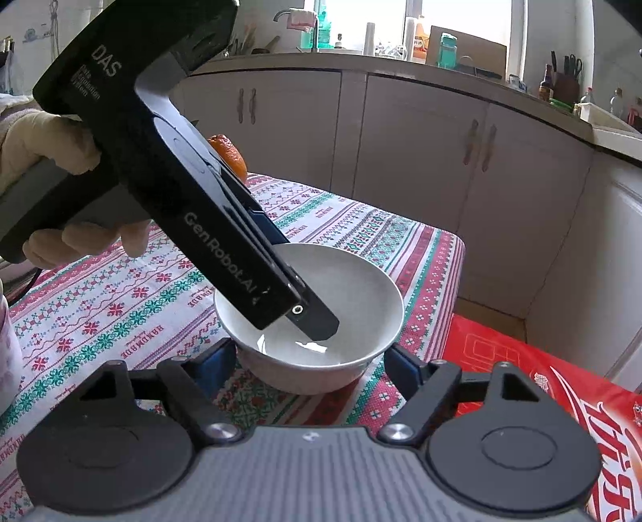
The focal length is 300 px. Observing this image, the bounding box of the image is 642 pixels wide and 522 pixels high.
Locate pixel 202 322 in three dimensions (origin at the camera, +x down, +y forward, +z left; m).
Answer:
(0.036, 0.212, 0.081)

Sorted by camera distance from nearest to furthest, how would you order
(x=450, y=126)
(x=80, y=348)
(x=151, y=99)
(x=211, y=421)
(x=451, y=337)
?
(x=211, y=421) → (x=151, y=99) → (x=80, y=348) → (x=451, y=337) → (x=450, y=126)

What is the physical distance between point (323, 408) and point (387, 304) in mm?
72

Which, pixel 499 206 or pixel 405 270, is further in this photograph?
pixel 499 206

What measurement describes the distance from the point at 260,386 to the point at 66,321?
18.1cm

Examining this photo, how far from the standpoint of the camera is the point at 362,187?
974mm

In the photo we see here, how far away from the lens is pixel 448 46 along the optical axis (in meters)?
0.779

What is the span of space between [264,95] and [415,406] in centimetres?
112.9

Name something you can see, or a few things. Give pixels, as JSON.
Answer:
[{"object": "orange", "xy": [231, 155]}, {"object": "pale cup", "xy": [8, 345]}]

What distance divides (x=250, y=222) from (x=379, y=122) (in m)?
0.878

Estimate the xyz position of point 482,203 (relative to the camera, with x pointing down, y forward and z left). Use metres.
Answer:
(-0.221, 0.803, -0.532)

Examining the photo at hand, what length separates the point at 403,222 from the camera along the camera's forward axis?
396 millimetres

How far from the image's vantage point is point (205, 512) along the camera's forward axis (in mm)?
33

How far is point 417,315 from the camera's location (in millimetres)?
237

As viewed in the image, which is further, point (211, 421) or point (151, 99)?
point (151, 99)

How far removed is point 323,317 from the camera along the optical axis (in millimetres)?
144

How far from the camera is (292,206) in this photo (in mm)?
401

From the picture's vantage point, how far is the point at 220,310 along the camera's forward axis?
0.141m
